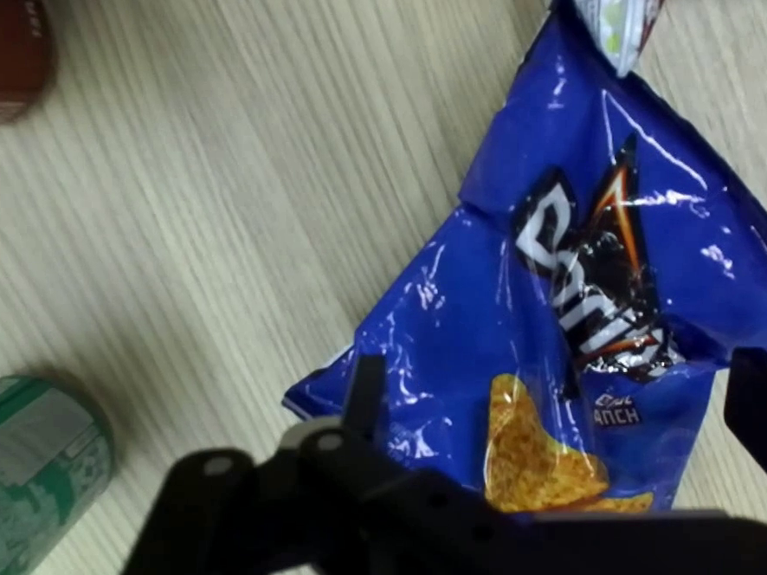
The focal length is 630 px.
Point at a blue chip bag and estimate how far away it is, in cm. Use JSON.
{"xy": [609, 267], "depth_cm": 15.9}
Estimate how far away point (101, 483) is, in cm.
21.8
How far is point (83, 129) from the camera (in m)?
0.201
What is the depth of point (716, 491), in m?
0.232
